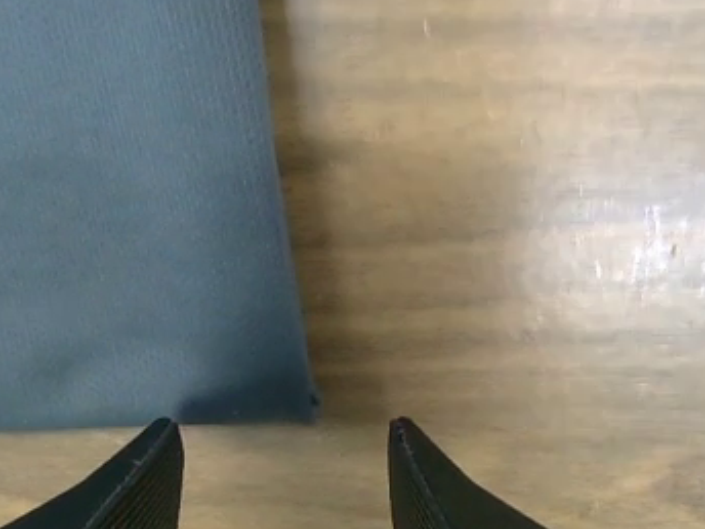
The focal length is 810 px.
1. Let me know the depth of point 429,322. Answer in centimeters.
about 14.9 cm
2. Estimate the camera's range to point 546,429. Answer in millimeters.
about 155 mm
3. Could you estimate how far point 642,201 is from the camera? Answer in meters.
about 0.138 m
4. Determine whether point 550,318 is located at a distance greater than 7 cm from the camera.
yep
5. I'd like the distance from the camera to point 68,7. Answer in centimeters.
about 13.4 cm
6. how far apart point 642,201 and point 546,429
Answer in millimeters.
about 47 mm
